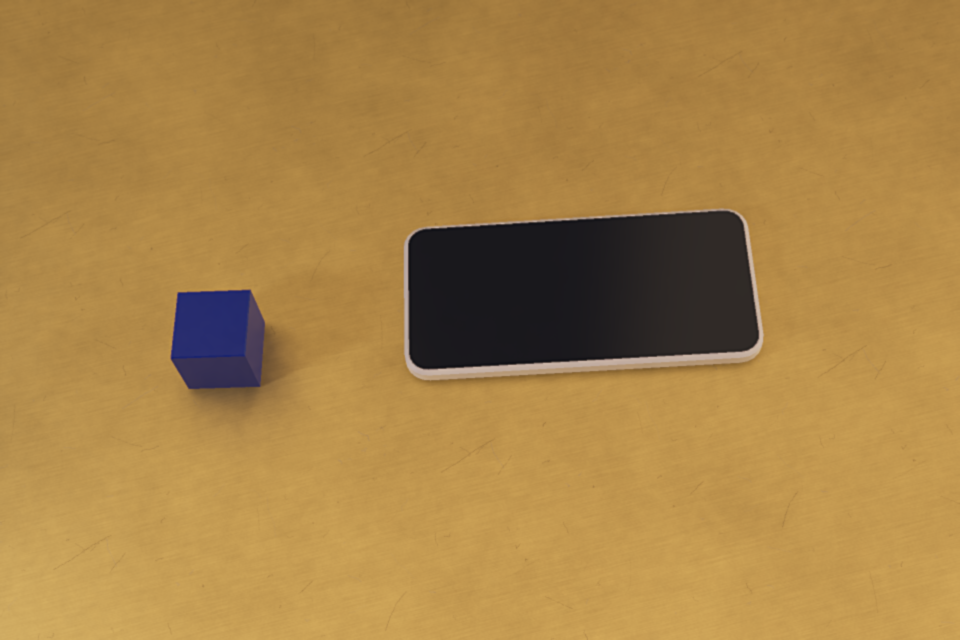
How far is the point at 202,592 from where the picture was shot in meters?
0.57

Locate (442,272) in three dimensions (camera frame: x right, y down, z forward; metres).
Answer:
(-0.017, -0.021, 0.618)

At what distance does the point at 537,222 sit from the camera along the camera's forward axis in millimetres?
627

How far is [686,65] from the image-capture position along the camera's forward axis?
26.45 inches

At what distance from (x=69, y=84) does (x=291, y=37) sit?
0.11 metres

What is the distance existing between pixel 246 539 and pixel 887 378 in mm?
279

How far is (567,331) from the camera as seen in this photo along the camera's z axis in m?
0.60

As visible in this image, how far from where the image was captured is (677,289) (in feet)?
1.99

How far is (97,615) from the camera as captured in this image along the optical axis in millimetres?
564

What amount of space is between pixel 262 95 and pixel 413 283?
0.14 m

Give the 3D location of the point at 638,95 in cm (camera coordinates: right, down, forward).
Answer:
(7.6, -10.8, 66.6)

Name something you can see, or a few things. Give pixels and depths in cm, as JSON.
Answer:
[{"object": "block", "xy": [218, 339], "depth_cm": 58.3}]

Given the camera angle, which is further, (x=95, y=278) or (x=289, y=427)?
(x=95, y=278)

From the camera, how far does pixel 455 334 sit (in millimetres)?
603

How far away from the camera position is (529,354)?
59.7 cm

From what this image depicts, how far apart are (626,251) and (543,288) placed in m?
0.04

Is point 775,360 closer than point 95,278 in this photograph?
Yes
